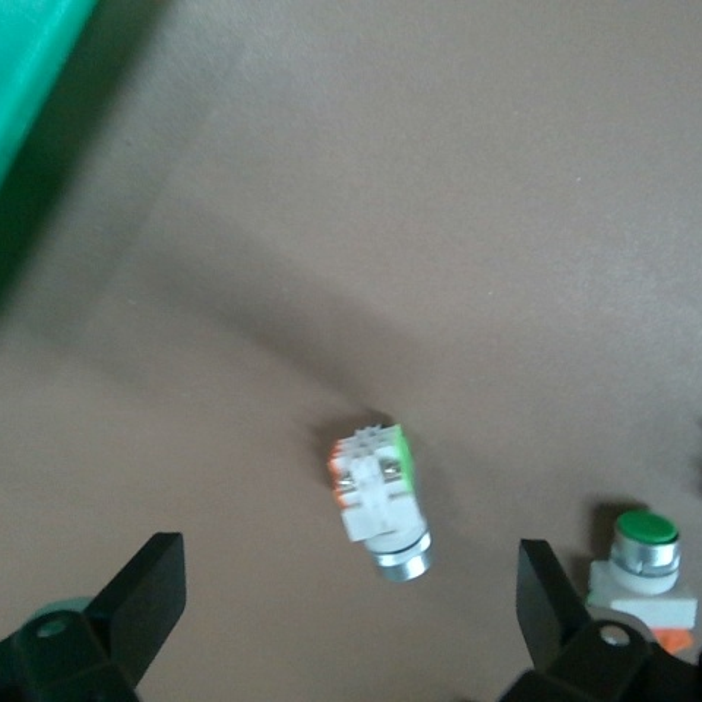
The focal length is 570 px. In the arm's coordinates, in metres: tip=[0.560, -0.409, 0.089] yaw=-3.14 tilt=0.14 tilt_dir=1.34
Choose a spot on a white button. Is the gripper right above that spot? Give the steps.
White button: pixel (380, 493)
Spot straight below the gripper: (366, 482)
Gap right in the picture ~ 0.006 m
Gap up in the picture ~ -0.005 m
Picture right, in the arm's axes = (cos(yaw), sin(yaw)) = (cos(-3.14), sin(-3.14)) = (-1.000, -0.002)
Picture up, in the arm's axes = (-sin(yaw), cos(yaw)) = (0.002, -1.000)
Move = gap right * picture right + gap up * picture up = 0.006 * (-1.000, -0.002) + (-0.005) * (0.002, -1.000) = (-0.006, 0.005) m
Target = tip + move = (0.560, -0.409) + (-0.006, 0.005) = (0.554, -0.404) m
Distance to move = sqrt((-0.006)**2 + 0.005**2) = 0.008 m
Lined up (within 0.02 m)? 0.008 < 0.02, so yes
